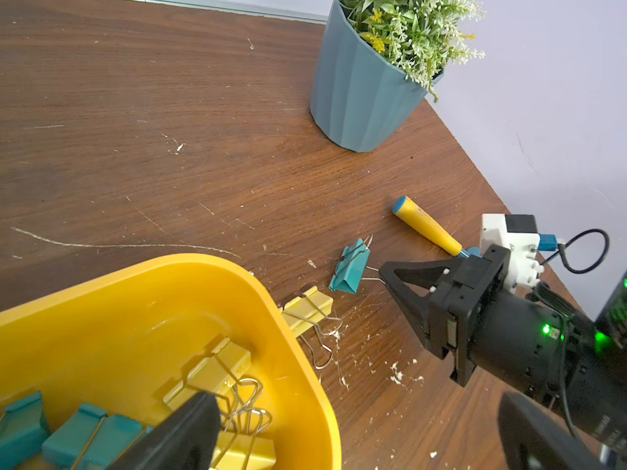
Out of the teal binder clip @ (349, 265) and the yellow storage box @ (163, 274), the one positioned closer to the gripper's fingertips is the yellow storage box.
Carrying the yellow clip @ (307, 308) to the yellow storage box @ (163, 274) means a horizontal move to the left in the frame.
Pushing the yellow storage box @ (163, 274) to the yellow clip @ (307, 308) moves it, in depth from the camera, farther
